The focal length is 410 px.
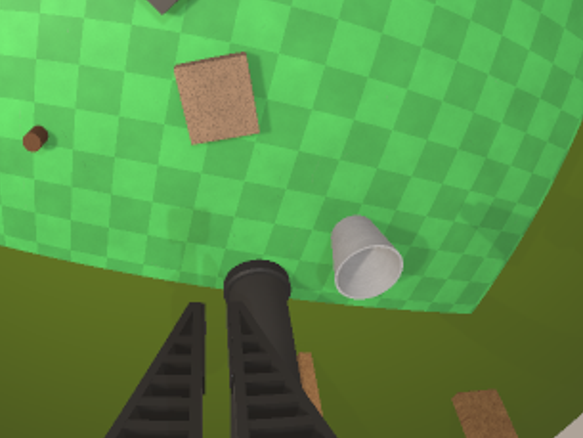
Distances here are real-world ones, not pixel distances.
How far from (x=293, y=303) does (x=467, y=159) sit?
117.7 centimetres

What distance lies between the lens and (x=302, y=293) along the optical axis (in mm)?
573

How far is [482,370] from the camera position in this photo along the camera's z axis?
219.2cm

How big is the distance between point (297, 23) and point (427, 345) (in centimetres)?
186.5

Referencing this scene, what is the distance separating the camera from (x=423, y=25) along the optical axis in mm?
386

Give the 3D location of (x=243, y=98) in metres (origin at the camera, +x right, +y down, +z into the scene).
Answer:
(-0.045, -0.117, 0.383)

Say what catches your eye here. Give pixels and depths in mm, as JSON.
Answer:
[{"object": "cup", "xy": [366, 264], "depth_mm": 518}, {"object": "cylinder", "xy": [35, 138], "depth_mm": 362}, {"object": "box", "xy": [216, 98], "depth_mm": 378}]

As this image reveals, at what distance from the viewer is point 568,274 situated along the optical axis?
183.8 centimetres

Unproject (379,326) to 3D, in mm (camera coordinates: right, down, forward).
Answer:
(396, 469, 1746)

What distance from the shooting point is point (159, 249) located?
19.48 inches

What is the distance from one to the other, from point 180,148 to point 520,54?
42.2 centimetres

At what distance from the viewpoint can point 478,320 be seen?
1.873 meters

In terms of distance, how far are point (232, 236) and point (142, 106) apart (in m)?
0.193

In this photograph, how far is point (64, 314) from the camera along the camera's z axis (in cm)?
146.8

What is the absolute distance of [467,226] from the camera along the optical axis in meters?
0.553
